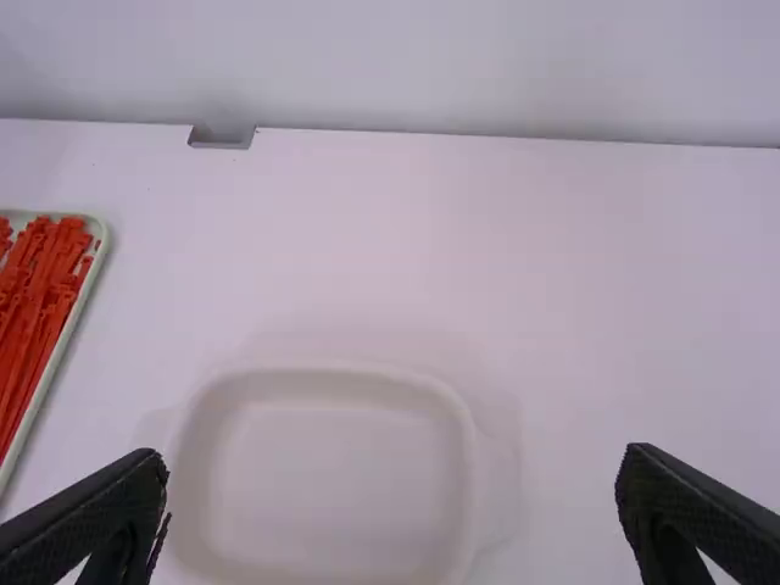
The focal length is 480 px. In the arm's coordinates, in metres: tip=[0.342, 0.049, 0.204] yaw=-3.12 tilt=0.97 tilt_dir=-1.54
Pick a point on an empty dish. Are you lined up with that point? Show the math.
Empty dish: at (329, 469)
Where the gripper would land if lowered vertically: (404, 539)
Gap right in the image: about -0.049 m
Gap up in the image: about 0.042 m
Image right, in the arm's axes = (cos(yaw), sin(yaw)) = (cos(-3.12), sin(-3.12)) = (-1.000, -0.022)
Image up, in the arm's axes = (-sin(yaw), cos(yaw)) = (0.022, -1.000)
Move = gap right * image right + gap up * image up = -0.049 * (-1.000, -0.022) + 0.042 * (0.022, -1.000) = (0.050, -0.041) m
New position = tip + move = (0.342, 0.049) + (0.050, -0.041) = (0.392, 0.008) m
Length of the move = sqrt(0.050^2 + (-0.041)^2) = 0.065 m
Lined up (within 0.02 m)? 0.065 >= 0.02, so no
